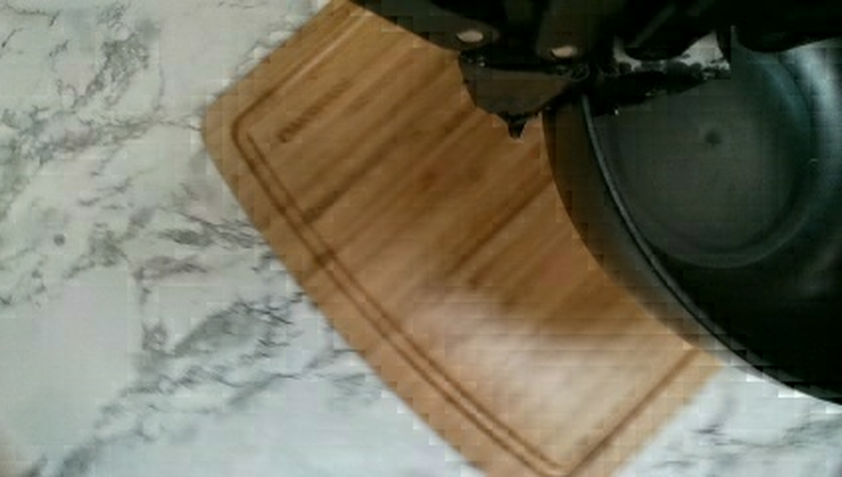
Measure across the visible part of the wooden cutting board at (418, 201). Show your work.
True size ≈ 28.9 cm
Endpoints: (285, 45), (632, 452)
Size in pixels = √((632 - 285)² + (452 - 45)²) = 535 px
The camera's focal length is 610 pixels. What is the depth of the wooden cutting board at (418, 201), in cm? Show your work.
Depth = focal length · true size / size in pixels = 610 · 28.9 / 535 = 33.0 cm
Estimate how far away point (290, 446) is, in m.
0.333
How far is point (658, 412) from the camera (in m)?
0.329
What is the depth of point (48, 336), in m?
0.335
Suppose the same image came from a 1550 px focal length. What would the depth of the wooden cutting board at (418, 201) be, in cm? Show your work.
Depth = focal length · true size / size in pixels = 1550 · 28.9 / 535 = 83.7 cm
